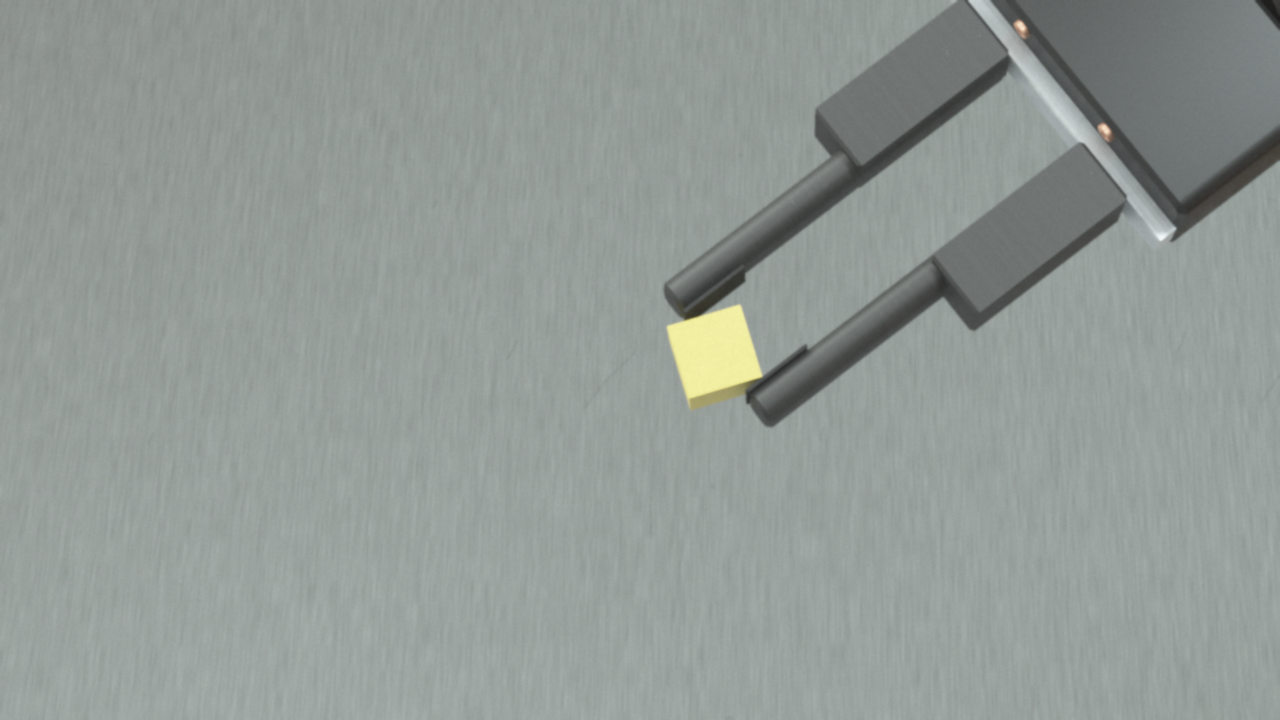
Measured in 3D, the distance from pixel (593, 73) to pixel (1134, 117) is 1.3 meters.
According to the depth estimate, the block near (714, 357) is 1.0 meters from the camera.
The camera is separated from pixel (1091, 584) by 2.1 meters.
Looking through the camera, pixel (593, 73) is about 2.3 meters away.
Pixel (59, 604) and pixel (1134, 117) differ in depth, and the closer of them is pixel (1134, 117).
